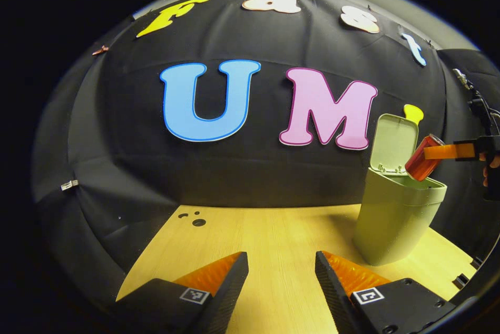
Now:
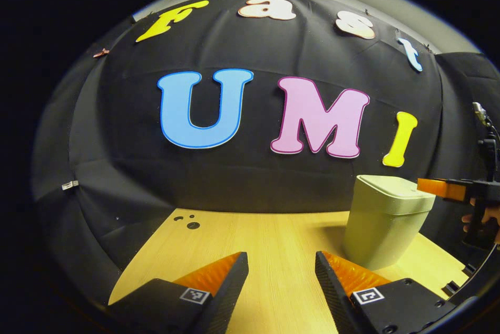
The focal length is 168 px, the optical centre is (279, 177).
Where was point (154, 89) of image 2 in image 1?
[157, 82]
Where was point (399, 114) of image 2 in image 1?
[405, 106]
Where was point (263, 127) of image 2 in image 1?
[271, 119]
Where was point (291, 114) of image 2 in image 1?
[300, 105]
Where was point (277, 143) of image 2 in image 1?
[286, 135]
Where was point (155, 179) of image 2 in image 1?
[159, 174]
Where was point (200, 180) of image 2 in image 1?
[206, 175]
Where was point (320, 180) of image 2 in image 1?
[329, 173]
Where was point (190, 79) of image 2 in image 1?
[195, 71]
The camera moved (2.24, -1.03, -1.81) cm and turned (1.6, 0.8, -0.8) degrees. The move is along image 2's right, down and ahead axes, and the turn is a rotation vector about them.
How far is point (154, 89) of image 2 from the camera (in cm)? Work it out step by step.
In image 1: (157, 82)
Lens distortion: too large to triangulate
Depth by eye ≈ 36.8 cm
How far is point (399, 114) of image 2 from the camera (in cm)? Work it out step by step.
In image 1: (405, 106)
Lens distortion: too large to triangulate
Depth by eye ≈ 54.0 cm
